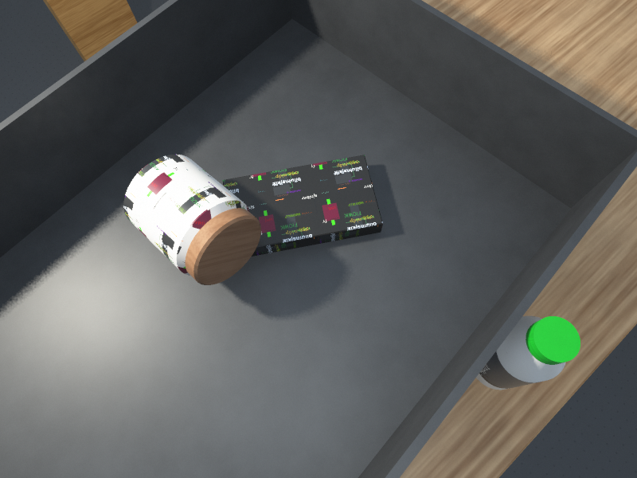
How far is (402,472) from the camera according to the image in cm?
27.5

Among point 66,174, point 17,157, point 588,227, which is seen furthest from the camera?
point 66,174

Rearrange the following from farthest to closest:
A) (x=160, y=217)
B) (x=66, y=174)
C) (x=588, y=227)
1. (x=66, y=174)
2. (x=160, y=217)
3. (x=588, y=227)

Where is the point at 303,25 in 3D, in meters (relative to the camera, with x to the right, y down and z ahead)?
(-0.018, -0.259, 0.563)

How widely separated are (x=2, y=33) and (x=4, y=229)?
1642 millimetres

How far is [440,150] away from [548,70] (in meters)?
0.173

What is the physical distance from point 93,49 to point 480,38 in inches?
56.11

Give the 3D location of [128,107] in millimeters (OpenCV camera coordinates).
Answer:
(-189, -131, 461)

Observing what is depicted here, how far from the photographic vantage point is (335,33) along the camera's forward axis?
0.530 meters

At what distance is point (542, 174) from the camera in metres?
0.458

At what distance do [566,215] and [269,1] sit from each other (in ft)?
1.278

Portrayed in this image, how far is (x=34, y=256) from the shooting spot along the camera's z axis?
0.458m

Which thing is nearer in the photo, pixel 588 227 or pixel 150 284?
pixel 588 227

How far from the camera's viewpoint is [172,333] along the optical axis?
0.426m

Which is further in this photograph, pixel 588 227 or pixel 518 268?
pixel 518 268

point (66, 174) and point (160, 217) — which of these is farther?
point (66, 174)

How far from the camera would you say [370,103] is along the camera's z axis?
51.9 centimetres

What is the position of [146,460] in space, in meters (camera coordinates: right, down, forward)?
(-0.144, 0.185, 0.387)

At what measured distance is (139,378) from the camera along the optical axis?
0.412m

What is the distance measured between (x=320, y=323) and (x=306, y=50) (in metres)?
0.326

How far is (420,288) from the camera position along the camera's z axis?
43.7 centimetres

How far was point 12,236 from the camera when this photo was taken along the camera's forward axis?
453mm

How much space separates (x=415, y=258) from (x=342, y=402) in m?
0.150
